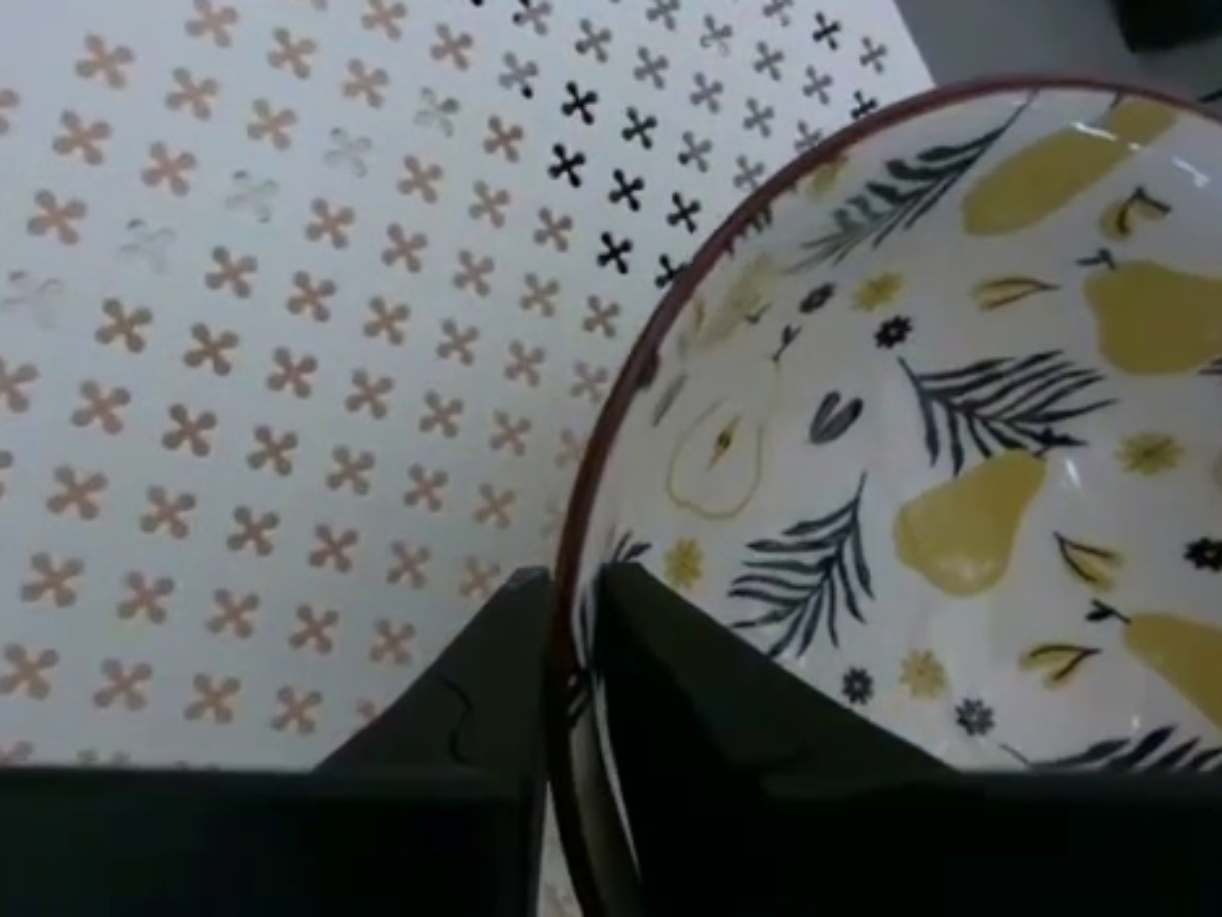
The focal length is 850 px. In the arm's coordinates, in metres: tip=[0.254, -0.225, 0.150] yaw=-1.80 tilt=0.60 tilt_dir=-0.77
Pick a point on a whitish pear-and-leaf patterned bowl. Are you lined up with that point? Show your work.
Whitish pear-and-leaf patterned bowl: pixel (954, 475)
Going straight down, the gripper lands at: (515, 591)
Error right in the picture ~ 0.081 m
Error up in the picture ~ 0.020 m
Picture right, in the arm's axes = (cos(yaw), sin(yaw)) = (cos(-1.80), sin(-1.80)) = (-0.227, -0.974)
Picture up, in the arm's axes = (-sin(yaw), cos(yaw)) = (0.974, -0.227)
Move = error right * picture right + error up * picture up = 0.081 * (-0.227, -0.974) + 0.020 * (0.974, -0.227) = (0.001, -0.083) m
Goal = tip + move = (0.254, -0.225) + (0.001, -0.083) = (0.255, -0.308) m
Distance to move = sqrt(0.001**2 + (-0.083)**2) = 0.083 m
Lined up (within 0.02 m)? 0.083 >= 0.02, so no
